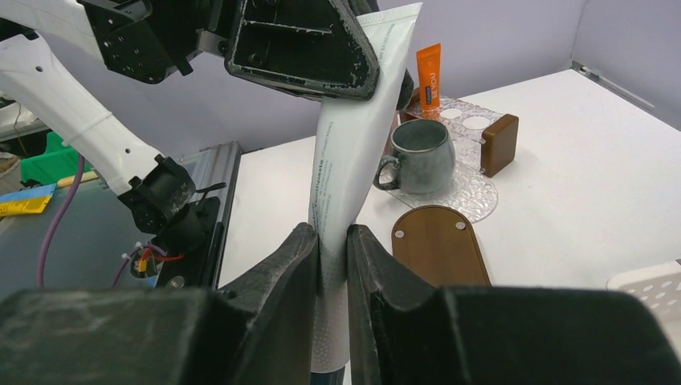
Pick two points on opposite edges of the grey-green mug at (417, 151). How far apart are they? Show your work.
Physical size: about 11.0 cm
Edge pixels: (411, 194), (422, 119)
Apparent size = sqrt((422 - 411)^2 + (194 - 119)^2) = 76 px
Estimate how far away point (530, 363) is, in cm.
3.0
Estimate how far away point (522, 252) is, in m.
0.414
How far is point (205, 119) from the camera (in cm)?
73.8
